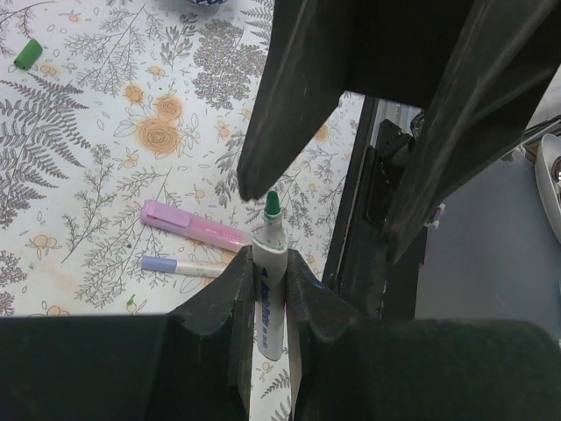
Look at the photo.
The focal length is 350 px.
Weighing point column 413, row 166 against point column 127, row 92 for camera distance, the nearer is point column 413, row 166.
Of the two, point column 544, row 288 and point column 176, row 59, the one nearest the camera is point column 176, row 59.
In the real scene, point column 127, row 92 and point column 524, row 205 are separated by 29.1 inches, point to point.
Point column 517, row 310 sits 21.8 inches from the camera.
